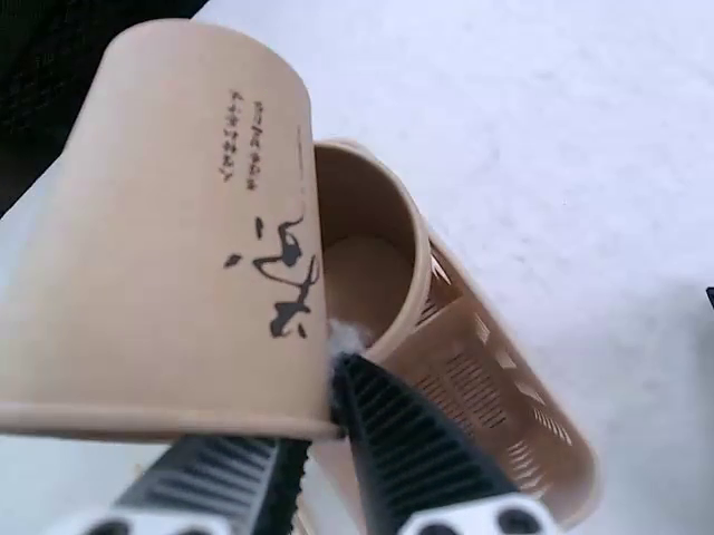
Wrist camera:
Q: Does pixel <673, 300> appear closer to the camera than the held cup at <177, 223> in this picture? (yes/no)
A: No
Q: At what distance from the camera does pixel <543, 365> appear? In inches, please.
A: 11.6 in
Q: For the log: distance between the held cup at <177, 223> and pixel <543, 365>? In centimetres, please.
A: 25.1 cm
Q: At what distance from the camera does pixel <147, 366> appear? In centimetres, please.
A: 8.8 cm
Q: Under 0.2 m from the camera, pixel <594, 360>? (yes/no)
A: No
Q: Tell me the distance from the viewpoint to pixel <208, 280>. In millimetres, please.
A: 99 mm
